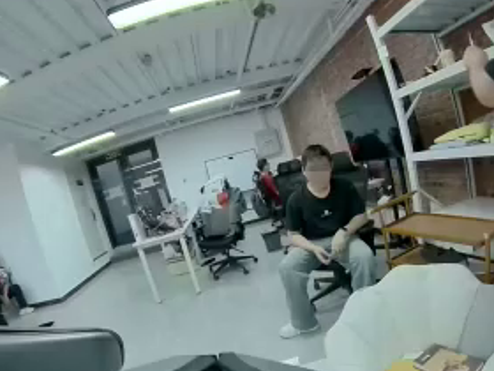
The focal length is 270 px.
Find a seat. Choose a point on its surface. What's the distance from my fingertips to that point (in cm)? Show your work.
Where the fingertips would meet: at (202, 351), depth ~ 10.7 cm
Seat: at (219, 228), depth ~ 345.0 cm
Forward = object depth - fingertip depth = 345.0 - 10.7 = 334.3 cm
Right of the fingertips ~ 2.0 cm
Down from the fingertips ~ -1.1 cm
Straight-line distance = sqrt(forward**2 + right**2 + down**2) = sqrt(334.3**2 + 2.0**2 + (-1.1)**2) = 334.3 cm
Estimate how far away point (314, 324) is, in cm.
174.8
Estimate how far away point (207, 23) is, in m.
2.363
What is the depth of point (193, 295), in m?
2.956
